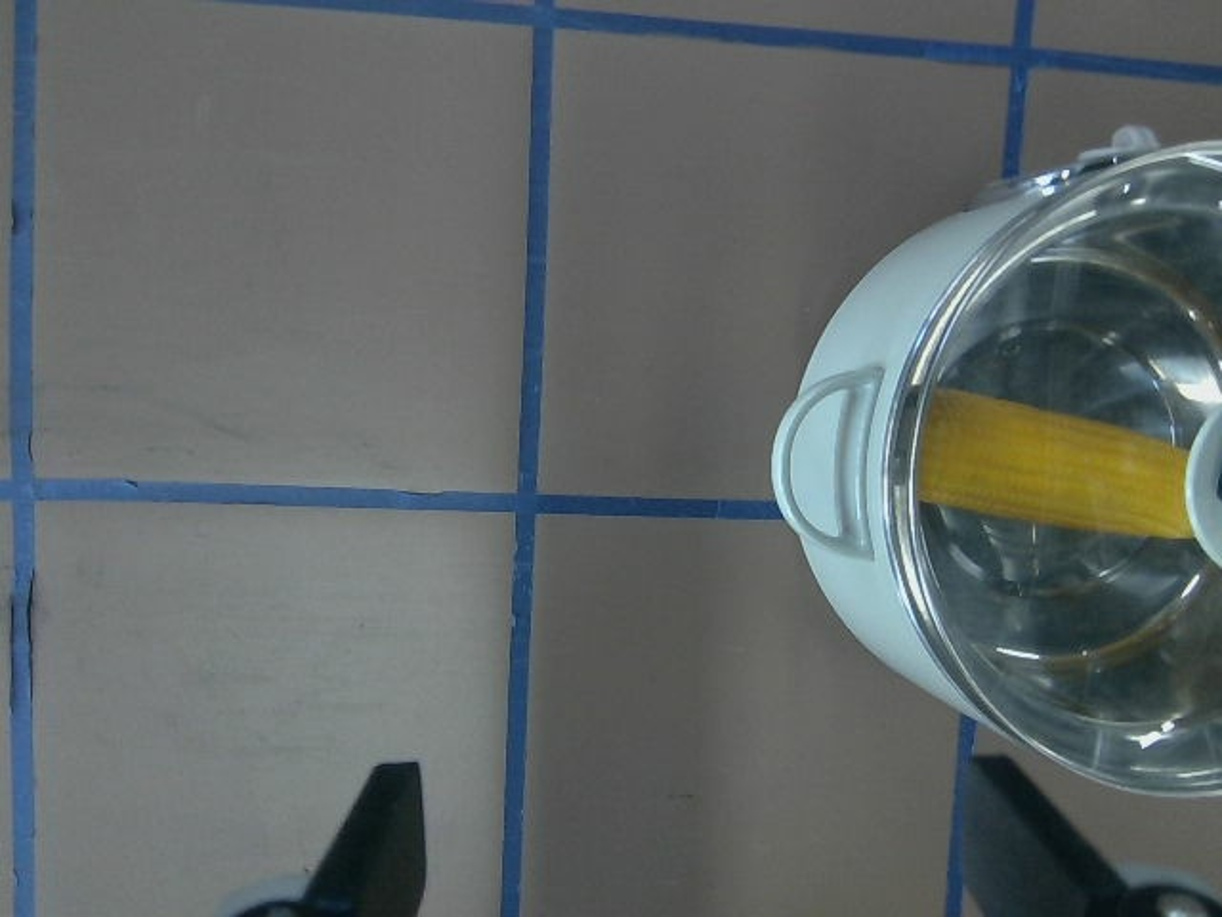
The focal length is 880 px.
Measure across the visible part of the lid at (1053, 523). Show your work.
Actual span ≈ 21.0 cm
Edge pixels: (1053, 195), (1053, 755)
Span in pixels = 755 − 195 = 560 px
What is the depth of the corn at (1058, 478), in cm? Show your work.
Actual span ≈ 5.1 cm
Edge pixels: (1049, 525), (1071, 416)
Span in pixels = √((1071 − 1049)² + (525 − 416)²) = 111 px
Depth = focal length × actual span ÷ span in pixels = 880 × 5.1 ÷ 111 = 40.4 cm
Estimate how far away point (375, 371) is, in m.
0.432
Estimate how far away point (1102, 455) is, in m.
0.400
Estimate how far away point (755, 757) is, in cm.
46.3
